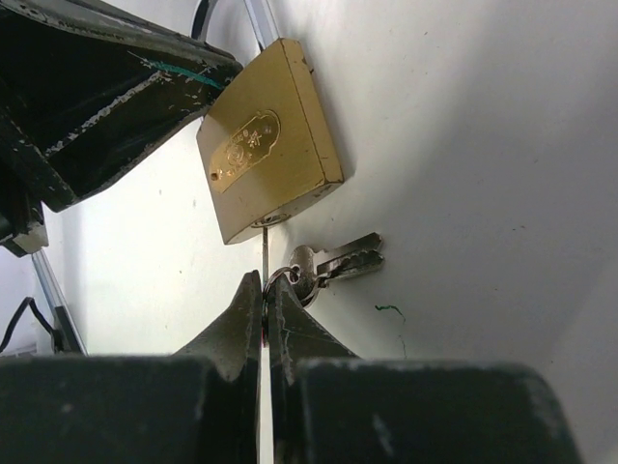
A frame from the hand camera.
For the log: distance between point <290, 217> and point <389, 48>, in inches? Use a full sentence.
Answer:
As the crow flies, point <290, 217> to point <389, 48> is 2.5 in.
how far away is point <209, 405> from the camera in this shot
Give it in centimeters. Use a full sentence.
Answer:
Relative to the camera, point <209, 405> sits at a depth of 3.6 cm.
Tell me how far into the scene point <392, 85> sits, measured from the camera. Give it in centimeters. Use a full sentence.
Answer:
The distance from the camera to point <392, 85> is 11.9 cm.
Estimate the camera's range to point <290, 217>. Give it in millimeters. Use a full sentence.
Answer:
Measured from the camera, point <290, 217> is 154 mm away.
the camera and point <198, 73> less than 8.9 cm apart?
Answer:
No.
